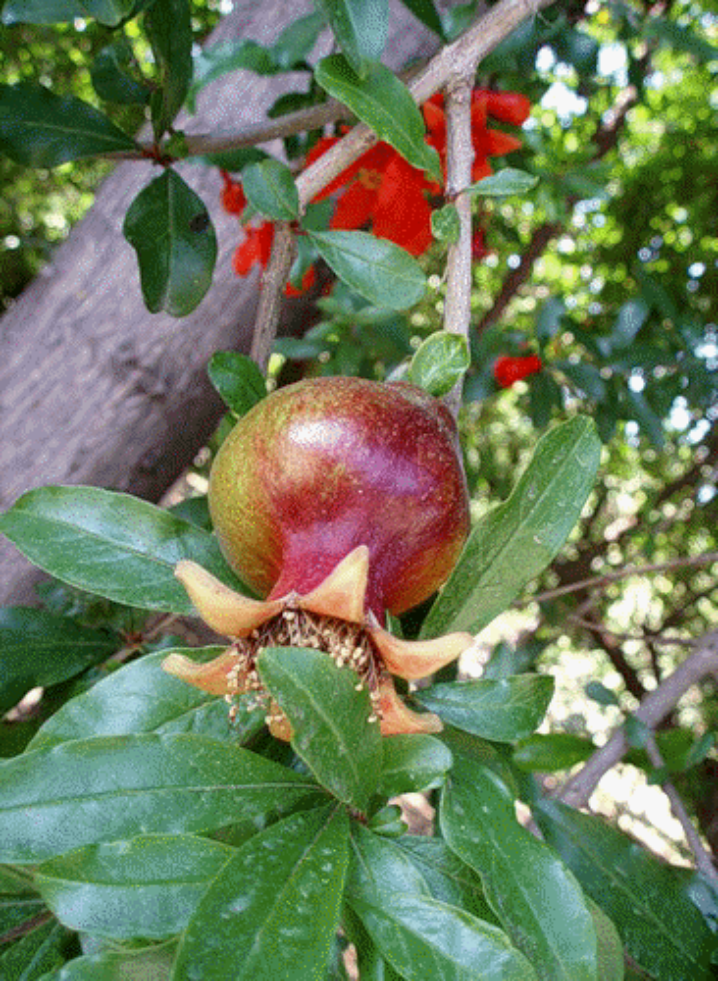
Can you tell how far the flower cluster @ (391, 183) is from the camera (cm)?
About 35.4cm.
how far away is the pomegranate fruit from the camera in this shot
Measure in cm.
About 24.4cm.
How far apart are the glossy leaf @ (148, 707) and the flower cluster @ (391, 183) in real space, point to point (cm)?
About 15.6cm.
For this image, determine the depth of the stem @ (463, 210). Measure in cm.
About 29.0cm.
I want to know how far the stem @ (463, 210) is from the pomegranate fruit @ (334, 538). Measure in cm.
About 8.5cm.
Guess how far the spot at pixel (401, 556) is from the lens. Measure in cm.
About 24.8cm.
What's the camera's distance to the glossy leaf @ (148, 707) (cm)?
About 26.2cm.
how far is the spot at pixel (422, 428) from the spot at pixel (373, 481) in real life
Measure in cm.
About 1.5cm.
